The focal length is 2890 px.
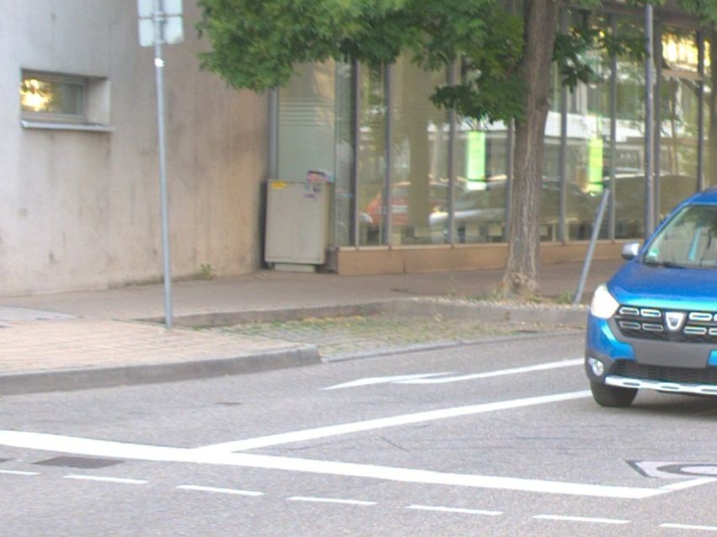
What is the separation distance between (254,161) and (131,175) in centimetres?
422

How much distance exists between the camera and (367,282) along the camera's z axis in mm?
35376

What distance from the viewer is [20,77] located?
89.6ft

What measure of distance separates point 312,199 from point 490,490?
19.3 meters

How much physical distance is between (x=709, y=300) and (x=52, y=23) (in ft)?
31.6

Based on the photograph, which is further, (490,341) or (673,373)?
(490,341)

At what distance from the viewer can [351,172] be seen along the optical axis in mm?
36236

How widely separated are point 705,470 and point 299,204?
1815cm

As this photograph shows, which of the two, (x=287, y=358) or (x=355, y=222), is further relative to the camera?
(x=355, y=222)

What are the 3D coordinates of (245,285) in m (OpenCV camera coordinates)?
(-1.27, 0.20, 32.45)

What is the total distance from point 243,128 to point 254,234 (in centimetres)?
136

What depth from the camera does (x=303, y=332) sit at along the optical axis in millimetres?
28130

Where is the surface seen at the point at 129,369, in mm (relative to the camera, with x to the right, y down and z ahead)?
(-1778, 776, 22537)

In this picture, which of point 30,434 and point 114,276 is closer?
point 30,434

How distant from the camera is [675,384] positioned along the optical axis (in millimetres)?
20403

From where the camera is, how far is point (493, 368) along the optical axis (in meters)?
25.7

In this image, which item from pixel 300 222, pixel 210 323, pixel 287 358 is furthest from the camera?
pixel 300 222

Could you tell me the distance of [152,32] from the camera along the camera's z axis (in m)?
30.1

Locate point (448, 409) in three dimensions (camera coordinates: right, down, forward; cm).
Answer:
(67, 105, 2153)

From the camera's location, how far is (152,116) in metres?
30.2

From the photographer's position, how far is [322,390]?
22.9 meters

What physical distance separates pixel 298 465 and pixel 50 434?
78.3 inches

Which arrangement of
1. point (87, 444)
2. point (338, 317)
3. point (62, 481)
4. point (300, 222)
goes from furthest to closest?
point (300, 222)
point (338, 317)
point (87, 444)
point (62, 481)
